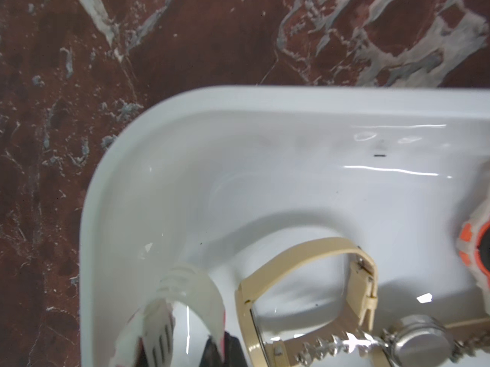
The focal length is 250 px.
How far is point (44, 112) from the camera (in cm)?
16.0
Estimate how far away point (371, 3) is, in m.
0.11
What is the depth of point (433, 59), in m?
0.11
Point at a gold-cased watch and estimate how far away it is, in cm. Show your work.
Pixel: (273, 358)
Endpoints: (282, 252), (326, 340)
Span in the image = √((326 - 282)² + (340 - 252)²) = 98 px
True span ≈ 4.7 cm
Depth = focal length · true span / span in the image = 250 · 4.7 / 98 = 12.0 cm
